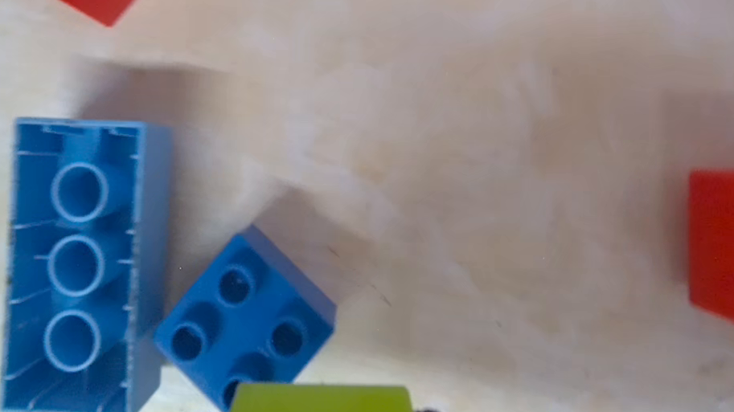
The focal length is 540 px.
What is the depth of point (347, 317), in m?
0.14
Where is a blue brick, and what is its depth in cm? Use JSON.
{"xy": [91, 170], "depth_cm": 13.4}
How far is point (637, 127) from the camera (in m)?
0.14
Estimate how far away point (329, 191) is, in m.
0.15
